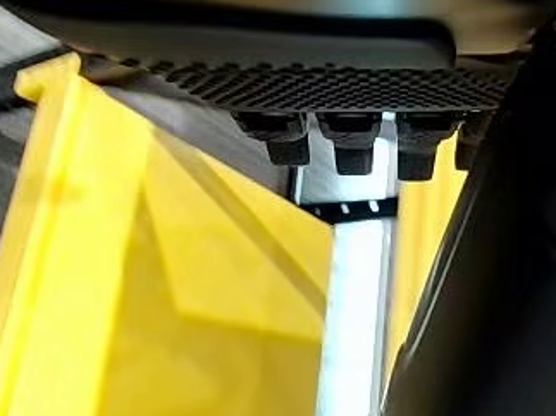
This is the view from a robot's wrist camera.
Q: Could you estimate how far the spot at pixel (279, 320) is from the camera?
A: about 696 mm
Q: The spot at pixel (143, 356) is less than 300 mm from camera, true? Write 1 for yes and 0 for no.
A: 0
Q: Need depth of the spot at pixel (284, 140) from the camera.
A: about 165 mm
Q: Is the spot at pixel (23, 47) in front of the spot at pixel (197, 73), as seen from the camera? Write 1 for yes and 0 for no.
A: 0
